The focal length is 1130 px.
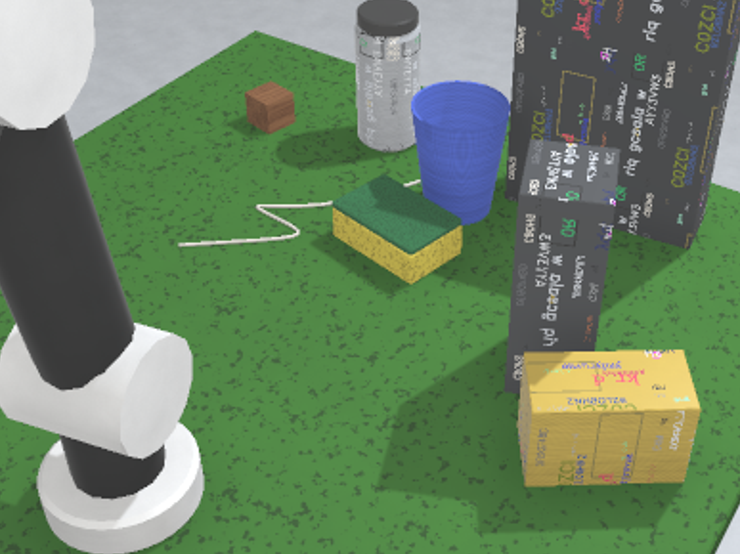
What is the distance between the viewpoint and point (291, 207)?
110.9 cm

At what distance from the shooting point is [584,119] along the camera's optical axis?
40.09 inches

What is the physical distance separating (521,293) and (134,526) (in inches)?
12.47

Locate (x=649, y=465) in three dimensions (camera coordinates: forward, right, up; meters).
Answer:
(0.816, 0.206, -0.139)

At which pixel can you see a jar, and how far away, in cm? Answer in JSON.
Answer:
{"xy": [387, 71], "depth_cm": 111.8}

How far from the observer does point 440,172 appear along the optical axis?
3.421 feet

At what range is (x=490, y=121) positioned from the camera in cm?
107.5

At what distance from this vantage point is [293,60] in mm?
1338

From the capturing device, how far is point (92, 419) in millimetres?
723

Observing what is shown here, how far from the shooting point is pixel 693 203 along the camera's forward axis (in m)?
1.01

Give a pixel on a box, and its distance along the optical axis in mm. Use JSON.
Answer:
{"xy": [607, 417], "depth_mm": 784}

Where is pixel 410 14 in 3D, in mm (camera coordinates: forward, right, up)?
(1104, 40, 256)

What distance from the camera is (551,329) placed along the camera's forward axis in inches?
33.67
